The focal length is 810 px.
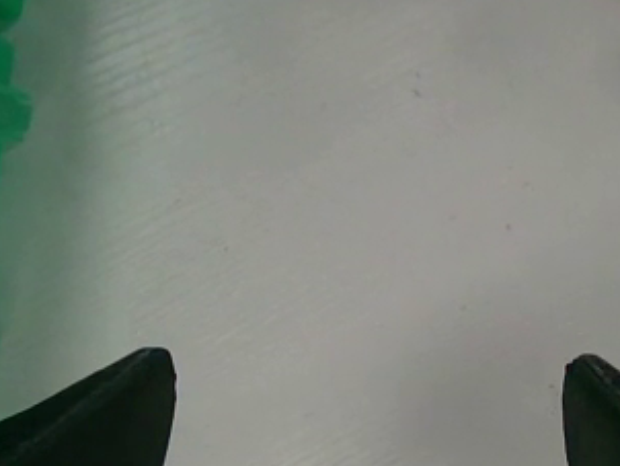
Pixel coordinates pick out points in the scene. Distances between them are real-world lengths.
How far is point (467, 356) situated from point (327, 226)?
0.08 meters

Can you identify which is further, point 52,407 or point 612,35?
point 612,35

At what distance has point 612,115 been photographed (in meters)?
0.34

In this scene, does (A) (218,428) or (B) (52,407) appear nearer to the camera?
(B) (52,407)

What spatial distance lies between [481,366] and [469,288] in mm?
34

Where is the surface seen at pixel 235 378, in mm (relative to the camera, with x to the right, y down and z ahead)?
(-30, 60, 329)

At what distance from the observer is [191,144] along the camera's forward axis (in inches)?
12.80

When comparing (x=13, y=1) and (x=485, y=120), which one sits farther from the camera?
(x=485, y=120)

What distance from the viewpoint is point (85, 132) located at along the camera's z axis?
1.055 feet

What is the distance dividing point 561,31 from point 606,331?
13.2cm

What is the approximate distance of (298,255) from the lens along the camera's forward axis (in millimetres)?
330

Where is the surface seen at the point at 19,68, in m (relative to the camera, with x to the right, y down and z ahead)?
(-0.109, -0.062, 0.319)

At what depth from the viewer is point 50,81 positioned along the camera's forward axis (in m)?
0.32

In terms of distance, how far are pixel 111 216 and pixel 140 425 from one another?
200 mm

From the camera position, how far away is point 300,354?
0.33 metres

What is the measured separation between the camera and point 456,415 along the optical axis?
0.34 m

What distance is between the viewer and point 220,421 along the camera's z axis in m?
0.33

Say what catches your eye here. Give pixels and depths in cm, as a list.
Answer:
- white table [362,142]: 33.2 cm
